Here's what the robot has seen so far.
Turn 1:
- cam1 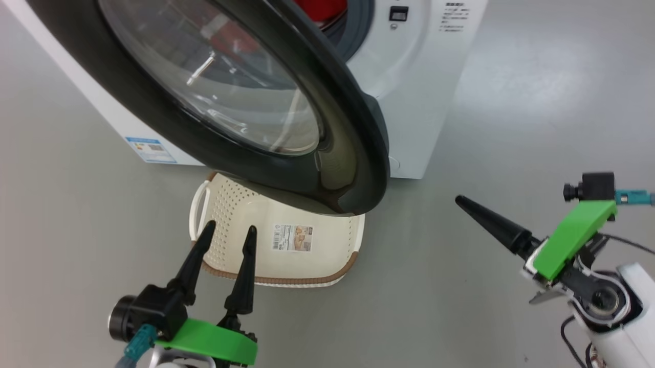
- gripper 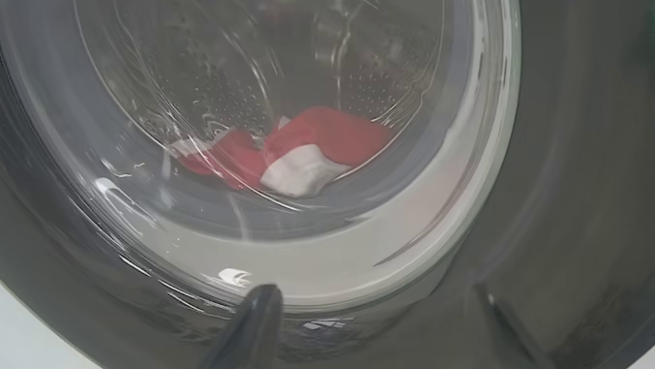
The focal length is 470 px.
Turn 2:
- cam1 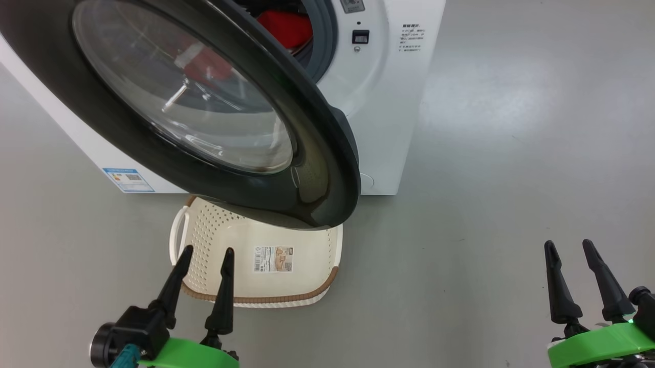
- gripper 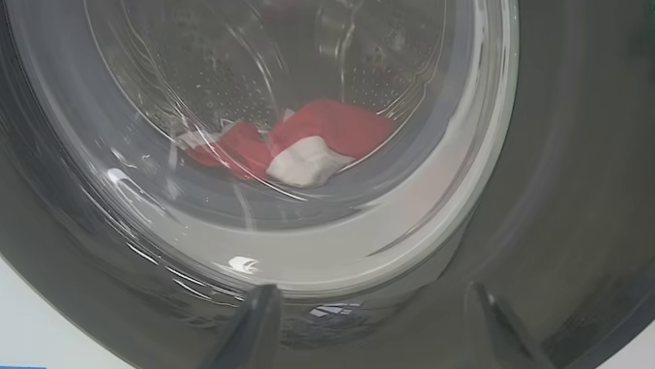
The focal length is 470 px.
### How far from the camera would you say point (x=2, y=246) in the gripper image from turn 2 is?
37.9 cm.

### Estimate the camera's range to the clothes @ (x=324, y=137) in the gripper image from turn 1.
46.4 cm.

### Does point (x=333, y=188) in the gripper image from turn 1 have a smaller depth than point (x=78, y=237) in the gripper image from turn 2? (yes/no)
No.

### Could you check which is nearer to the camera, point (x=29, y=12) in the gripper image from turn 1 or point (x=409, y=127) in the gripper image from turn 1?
Point (x=29, y=12) in the gripper image from turn 1.

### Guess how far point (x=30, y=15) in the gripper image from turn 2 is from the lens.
36.2 cm.

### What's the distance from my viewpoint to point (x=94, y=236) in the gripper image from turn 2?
39.0 cm.

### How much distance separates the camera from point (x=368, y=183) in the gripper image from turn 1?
43.0 cm.

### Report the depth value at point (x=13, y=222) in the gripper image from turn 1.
36.2 cm.

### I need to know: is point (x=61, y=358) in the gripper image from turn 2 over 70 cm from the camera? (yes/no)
No.

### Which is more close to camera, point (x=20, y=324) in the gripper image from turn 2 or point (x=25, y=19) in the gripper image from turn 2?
Point (x=25, y=19) in the gripper image from turn 2.

